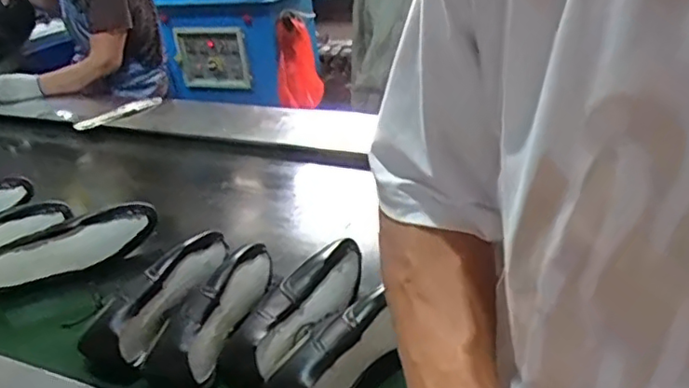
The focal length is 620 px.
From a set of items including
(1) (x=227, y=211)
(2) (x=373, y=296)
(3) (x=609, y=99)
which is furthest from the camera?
(1) (x=227, y=211)

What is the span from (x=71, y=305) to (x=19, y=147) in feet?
2.746

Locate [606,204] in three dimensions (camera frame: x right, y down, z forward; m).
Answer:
(0.106, 0.004, 0.250)

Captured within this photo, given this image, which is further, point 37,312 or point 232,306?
point 37,312

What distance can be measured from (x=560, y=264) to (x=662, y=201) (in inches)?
2.20

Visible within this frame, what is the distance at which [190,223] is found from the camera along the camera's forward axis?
1.480 meters

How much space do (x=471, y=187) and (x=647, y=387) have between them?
15.8 centimetres

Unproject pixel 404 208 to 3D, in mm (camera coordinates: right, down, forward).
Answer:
(42, 10, 432)

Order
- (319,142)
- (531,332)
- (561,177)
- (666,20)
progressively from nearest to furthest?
1. (666,20)
2. (561,177)
3. (531,332)
4. (319,142)

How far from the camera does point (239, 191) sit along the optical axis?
153.5cm

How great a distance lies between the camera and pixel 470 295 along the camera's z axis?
397 mm

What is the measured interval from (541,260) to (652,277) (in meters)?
0.047

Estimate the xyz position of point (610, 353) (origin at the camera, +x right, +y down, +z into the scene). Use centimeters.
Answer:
(12.2, 7.3, 28.5)

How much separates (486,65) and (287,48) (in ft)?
8.732

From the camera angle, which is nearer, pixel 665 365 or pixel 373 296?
pixel 665 365

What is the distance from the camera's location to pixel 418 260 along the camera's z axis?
16.51 inches

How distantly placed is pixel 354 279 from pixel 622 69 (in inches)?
29.62

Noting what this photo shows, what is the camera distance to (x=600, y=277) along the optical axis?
0.873ft

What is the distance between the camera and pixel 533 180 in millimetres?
277

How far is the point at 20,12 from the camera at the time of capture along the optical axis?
7.972ft

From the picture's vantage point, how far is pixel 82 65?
79.23 inches

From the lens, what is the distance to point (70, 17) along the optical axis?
7.552 feet

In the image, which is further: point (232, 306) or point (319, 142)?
point (319, 142)
